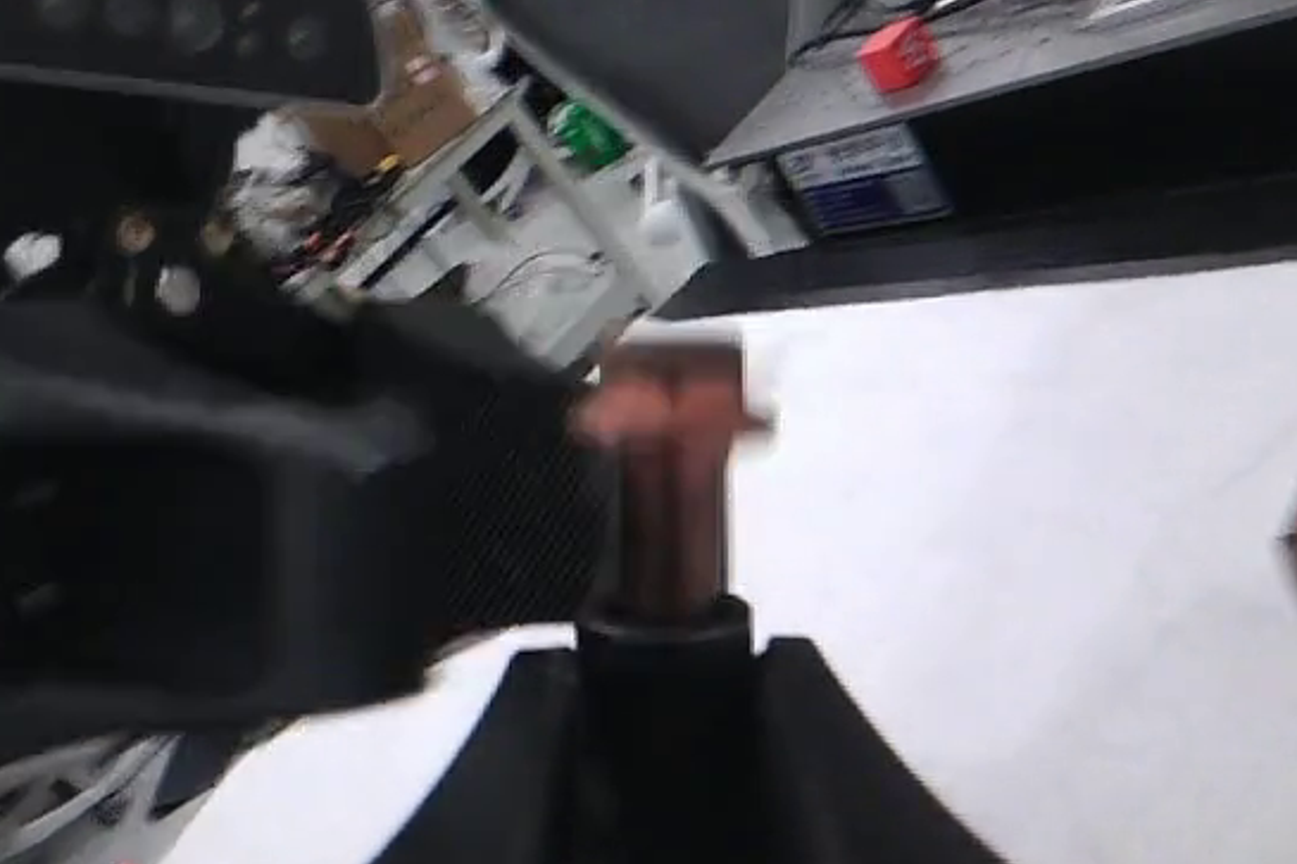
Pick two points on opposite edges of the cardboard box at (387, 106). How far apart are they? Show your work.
Real span ≈ 34.4 cm
Edge pixels: (337, 157), (439, 55)
Span in pixels = √((439 - 337)² + (157 - 55)²) = 144 px
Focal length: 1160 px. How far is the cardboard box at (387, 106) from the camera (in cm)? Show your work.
Distance = focal length × real span / span in pixels = 1160 × 34.4 / 144 = 277.1 cm
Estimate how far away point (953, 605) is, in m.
0.454
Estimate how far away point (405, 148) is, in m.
2.624
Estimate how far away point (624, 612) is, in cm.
11.2
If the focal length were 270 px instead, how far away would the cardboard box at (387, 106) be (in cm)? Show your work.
Distance = focal length × real span / span in pixels = 270 × 34.4 / 144 = 64.5 cm
